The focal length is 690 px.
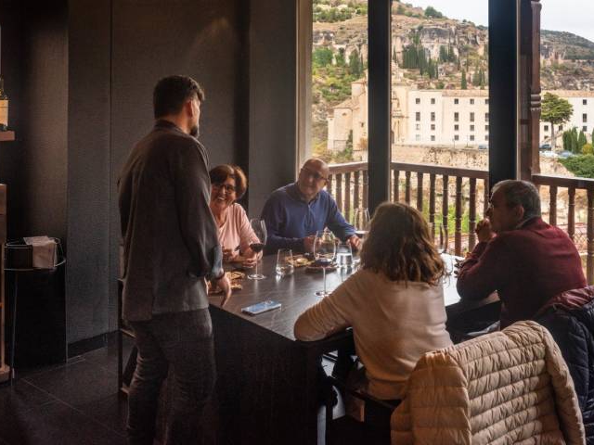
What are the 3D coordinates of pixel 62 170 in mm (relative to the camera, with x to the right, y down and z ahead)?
(-1322, -296, 3899)

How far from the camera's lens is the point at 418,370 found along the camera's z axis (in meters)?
1.71

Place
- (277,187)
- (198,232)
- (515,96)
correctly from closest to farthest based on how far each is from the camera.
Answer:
1. (198,232)
2. (515,96)
3. (277,187)

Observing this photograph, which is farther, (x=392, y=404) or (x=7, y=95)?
(x=7, y=95)

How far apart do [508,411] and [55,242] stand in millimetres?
2775

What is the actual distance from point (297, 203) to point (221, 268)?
1.56 m

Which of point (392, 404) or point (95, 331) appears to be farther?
point (95, 331)

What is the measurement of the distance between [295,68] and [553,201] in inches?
78.9

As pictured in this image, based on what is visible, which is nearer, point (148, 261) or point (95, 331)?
point (148, 261)

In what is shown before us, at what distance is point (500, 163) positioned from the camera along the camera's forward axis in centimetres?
371

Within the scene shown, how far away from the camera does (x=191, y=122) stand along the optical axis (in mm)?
2485

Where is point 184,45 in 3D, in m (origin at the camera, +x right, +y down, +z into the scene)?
(-0.74, -1.16, 4.50)

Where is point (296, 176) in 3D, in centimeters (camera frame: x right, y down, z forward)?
(0, -34, 503)

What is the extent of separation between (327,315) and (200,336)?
48 cm

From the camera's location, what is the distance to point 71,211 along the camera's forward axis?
3935mm

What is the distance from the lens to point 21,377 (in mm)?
3669

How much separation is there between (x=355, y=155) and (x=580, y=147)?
155 cm

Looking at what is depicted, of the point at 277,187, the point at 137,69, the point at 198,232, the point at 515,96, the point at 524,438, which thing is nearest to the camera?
the point at 524,438

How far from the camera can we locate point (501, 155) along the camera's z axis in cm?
371

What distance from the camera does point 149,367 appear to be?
95.8 inches

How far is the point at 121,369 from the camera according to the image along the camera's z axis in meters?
3.36

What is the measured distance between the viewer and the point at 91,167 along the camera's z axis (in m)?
4.02

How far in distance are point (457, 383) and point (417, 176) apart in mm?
3274
